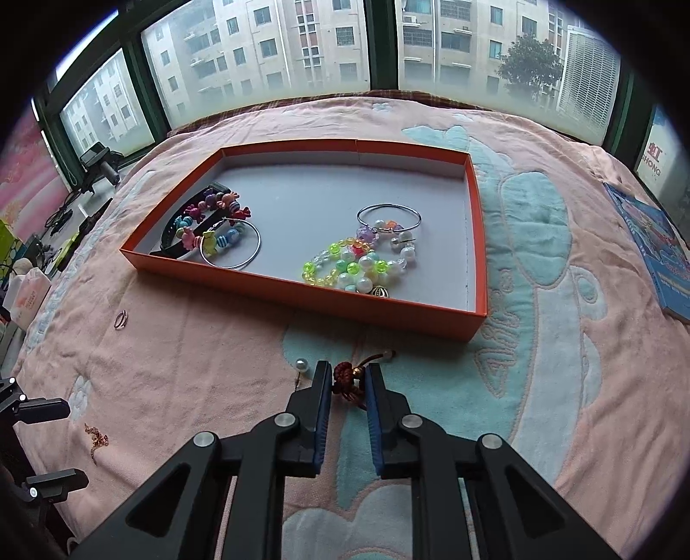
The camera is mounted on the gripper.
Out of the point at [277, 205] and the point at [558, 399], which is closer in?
the point at [558, 399]
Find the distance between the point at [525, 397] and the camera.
11.5 centimeters
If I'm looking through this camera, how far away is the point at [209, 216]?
20.1 centimeters
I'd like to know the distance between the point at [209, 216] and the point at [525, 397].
26.6 centimeters
